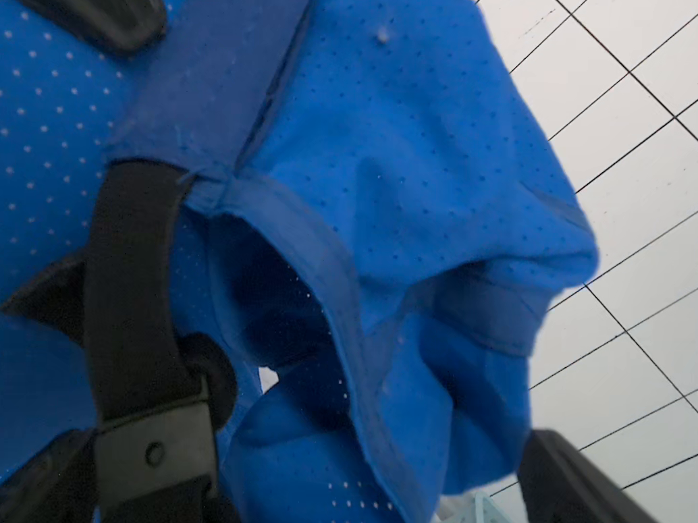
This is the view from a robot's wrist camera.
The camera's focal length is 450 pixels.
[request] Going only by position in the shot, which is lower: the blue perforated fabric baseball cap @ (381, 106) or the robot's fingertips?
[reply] The robot's fingertips are lower in the shot.
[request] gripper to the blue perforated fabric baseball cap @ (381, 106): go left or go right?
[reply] Going by the photo, right.
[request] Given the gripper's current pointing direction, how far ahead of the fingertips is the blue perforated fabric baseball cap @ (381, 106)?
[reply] About 0.035 m.
